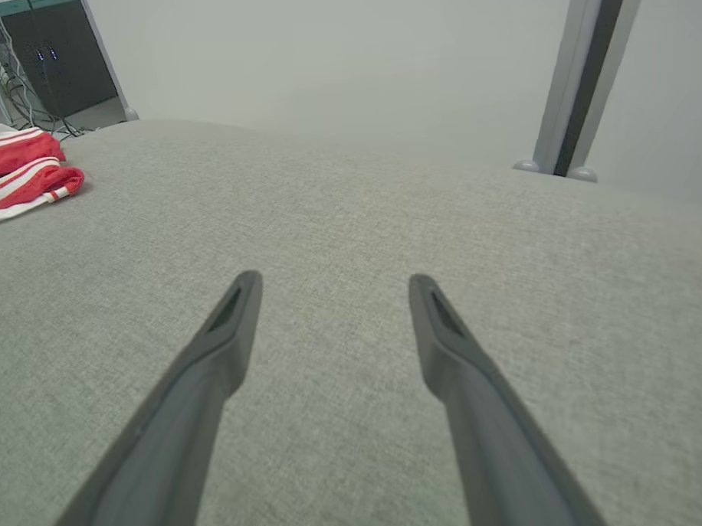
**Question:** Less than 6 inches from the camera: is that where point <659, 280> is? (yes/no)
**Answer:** no

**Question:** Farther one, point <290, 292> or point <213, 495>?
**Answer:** point <290, 292>

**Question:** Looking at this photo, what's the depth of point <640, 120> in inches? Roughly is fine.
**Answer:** 19

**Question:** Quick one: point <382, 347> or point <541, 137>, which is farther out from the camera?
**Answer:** point <541, 137>

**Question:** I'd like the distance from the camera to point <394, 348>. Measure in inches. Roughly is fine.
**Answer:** 7

